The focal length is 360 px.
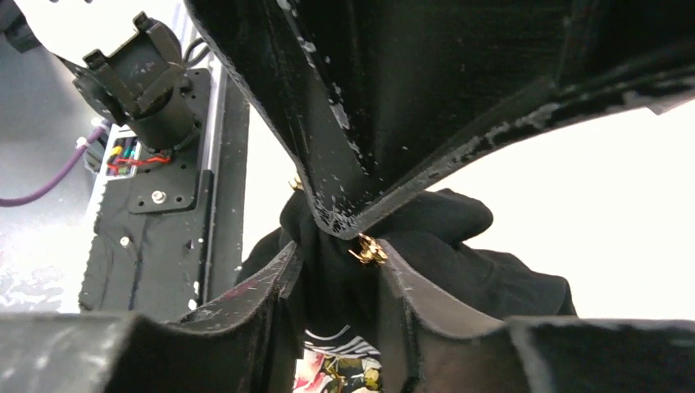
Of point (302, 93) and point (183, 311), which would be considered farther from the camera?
point (183, 311)

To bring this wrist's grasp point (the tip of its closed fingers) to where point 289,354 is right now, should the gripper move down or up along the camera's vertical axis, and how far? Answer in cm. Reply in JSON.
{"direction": "down", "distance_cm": 2.8}

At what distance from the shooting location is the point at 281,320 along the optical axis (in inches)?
3.75

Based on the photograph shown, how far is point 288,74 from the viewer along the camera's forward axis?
79mm

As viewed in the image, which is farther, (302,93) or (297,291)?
(297,291)

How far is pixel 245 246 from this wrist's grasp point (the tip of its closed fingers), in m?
0.223

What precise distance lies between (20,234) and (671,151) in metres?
0.679

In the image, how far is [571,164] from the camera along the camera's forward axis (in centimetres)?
36.2

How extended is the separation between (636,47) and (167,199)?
1.301 ft

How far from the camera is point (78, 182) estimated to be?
39.2 cm

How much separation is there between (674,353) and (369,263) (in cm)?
9.0

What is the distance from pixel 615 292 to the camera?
0.303m

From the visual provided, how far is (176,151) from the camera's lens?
0.391 m

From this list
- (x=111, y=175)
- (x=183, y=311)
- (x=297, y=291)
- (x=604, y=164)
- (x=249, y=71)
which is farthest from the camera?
(x=111, y=175)

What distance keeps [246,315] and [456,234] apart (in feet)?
0.480

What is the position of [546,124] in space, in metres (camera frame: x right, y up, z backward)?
(0.024, 0.009, -0.043)

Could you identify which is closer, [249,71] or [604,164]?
[249,71]

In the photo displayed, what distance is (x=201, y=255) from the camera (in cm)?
34.5

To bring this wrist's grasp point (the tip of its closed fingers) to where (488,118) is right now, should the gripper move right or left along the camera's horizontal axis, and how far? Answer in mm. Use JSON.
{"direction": "right", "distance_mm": 25}

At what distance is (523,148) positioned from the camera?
0.375 metres

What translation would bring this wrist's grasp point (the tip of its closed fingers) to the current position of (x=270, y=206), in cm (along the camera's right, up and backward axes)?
(-7.6, 1.2, -21.6)

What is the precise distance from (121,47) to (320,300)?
0.267 meters

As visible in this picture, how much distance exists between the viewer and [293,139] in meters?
0.091

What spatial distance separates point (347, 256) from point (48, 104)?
0.524 m

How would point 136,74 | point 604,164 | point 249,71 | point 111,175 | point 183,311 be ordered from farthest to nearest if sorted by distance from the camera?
point 111,175, point 604,164, point 183,311, point 136,74, point 249,71

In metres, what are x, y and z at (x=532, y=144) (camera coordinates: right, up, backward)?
(0.197, 0.058, -0.377)

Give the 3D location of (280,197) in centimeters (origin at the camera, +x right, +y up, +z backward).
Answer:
(-7.0, 0.1, -36.8)
